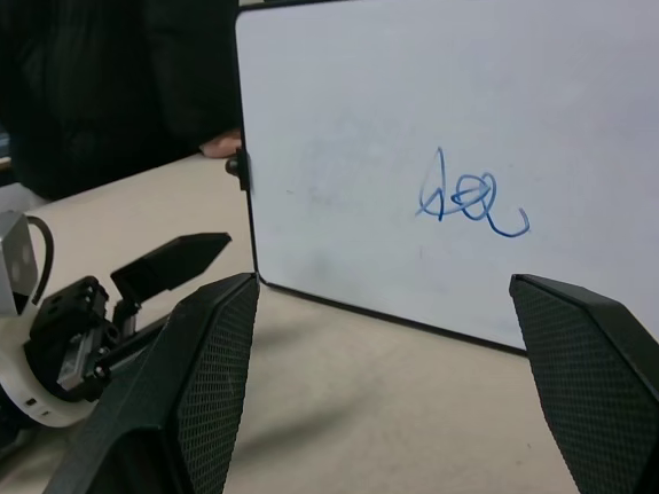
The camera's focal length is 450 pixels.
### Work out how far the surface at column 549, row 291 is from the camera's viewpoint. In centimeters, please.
I'd say 8.7 cm.

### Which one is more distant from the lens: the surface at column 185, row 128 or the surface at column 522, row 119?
It would be the surface at column 185, row 128.

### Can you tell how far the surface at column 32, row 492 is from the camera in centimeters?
The depth is 22.1 cm.

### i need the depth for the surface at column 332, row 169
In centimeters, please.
It's roughly 28.2 cm from the lens.

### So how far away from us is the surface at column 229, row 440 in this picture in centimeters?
That's 8.2 cm.

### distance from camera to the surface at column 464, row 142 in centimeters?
I'd estimate 23.0 cm.

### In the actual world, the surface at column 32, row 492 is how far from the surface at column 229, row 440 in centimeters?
Somewhere around 20.6 cm.

